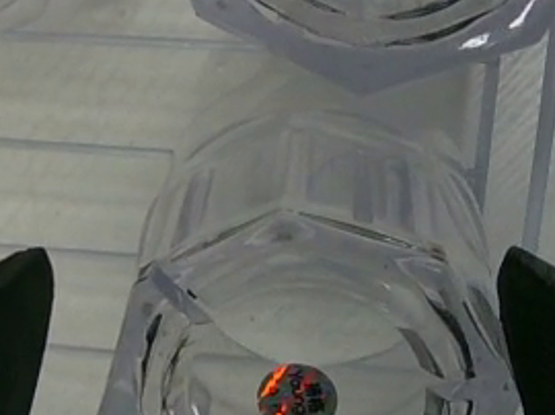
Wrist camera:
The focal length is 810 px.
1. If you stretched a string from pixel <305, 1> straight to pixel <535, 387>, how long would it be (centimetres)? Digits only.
7.3
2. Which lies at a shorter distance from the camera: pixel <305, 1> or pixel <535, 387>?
pixel <305, 1>
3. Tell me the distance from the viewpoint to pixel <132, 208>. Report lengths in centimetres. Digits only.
24.1
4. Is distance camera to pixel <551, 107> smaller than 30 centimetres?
yes
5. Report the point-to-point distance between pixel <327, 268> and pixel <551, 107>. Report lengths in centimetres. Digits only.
12.5
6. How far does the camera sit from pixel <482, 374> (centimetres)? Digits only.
12.6
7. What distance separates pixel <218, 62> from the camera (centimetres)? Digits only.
22.4
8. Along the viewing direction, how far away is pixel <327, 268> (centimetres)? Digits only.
11.9
